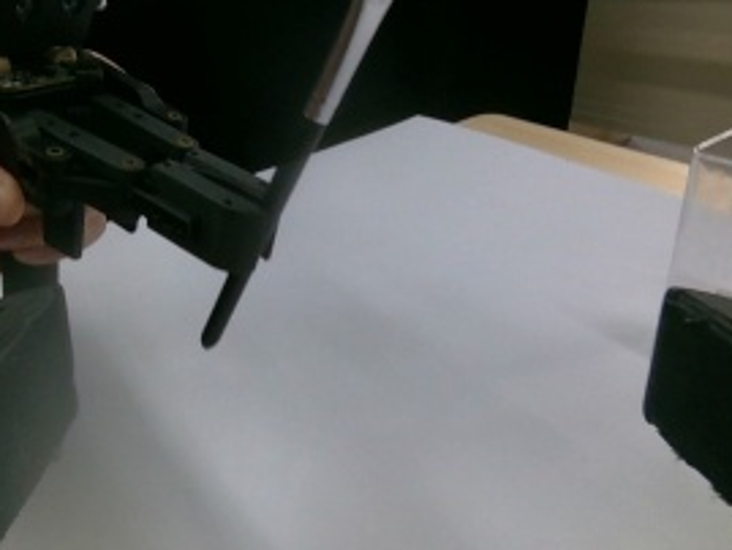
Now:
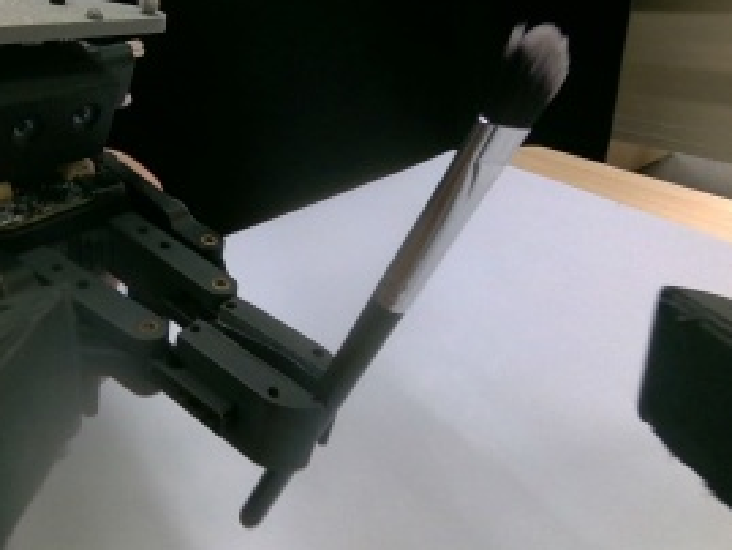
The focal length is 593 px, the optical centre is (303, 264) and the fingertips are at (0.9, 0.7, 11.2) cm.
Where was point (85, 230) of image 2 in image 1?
[71, 105]
